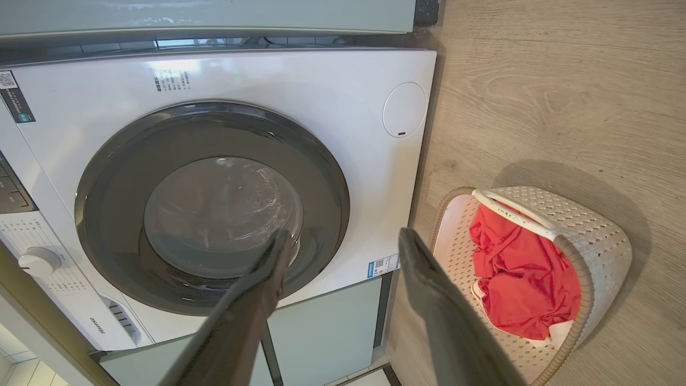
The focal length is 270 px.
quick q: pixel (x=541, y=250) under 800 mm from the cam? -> yes
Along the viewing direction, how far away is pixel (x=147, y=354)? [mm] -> 660 mm
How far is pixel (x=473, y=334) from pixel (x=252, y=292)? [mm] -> 61 mm
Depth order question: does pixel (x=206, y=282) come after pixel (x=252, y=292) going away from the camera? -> yes
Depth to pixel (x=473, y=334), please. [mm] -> 63 mm
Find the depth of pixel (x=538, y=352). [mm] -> 415 mm
